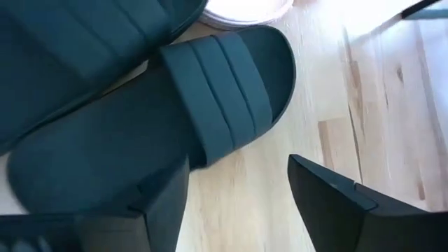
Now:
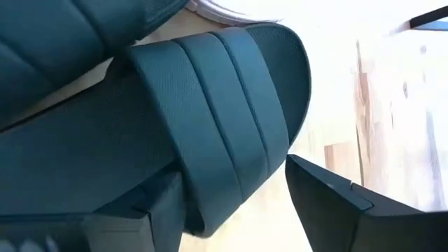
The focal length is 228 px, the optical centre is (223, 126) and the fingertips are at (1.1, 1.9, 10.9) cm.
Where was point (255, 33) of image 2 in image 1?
[244, 35]
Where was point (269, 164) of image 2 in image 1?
[255, 128]
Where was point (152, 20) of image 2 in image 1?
[174, 31]
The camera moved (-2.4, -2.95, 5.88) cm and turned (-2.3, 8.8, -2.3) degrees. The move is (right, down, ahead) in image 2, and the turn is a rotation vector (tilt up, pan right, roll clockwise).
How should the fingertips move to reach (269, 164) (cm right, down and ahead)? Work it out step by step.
In image 1: (255, 128)
Lens distortion: small
With the camera's turn undone = (255, 128) rotated by (2.3, -8.8, 2.3) degrees = (220, 119)
Shift in x = 220 - 269 = -49 px
Pixels from centre = 220 - 223 = -3 px
Depth = (focal length * move right - pixels from centre * move ahead) / shift = (228 * (-2.4) - (-3) * 5.88) / (-49) = (-547.2 - (-17.64)) / (-49) = -529.56 / (-49) = 10.8 cm
Right of the camera = (x - centre x) * depth / focal length = (269 - 223) * 10.8 / 228 = 2.2 cm
Down from the camera = (y - centre y) * depth / focal length = (164 - 126) * 10.8 / 228 = 1.8 cm
Offset = (right, down, depth) - fingertips = (2.2, 1.8, 10.8) - (1.1, 1.9, 10.9) = (1.1, -0.1, -0.1) cm
Is that point where the fingertips would close? yes
